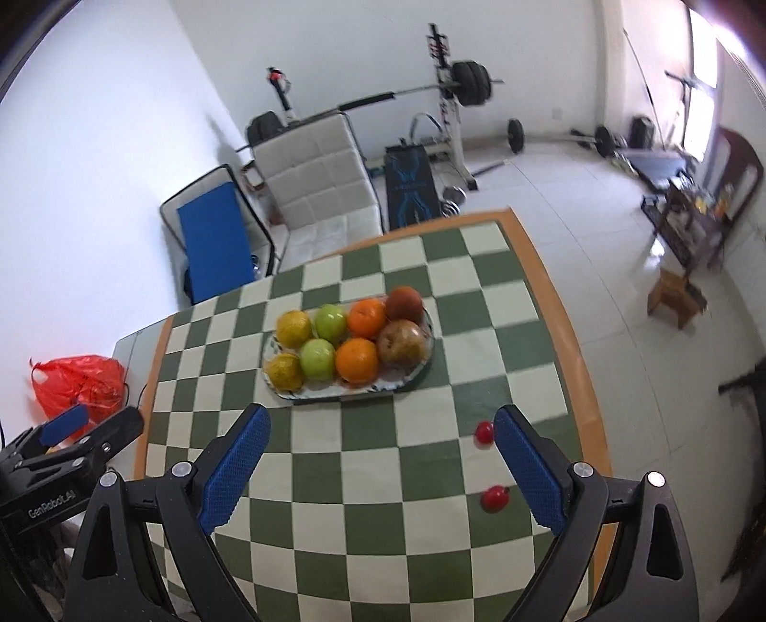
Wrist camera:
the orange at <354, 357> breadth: 5.9 cm
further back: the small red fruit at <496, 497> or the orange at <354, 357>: the orange
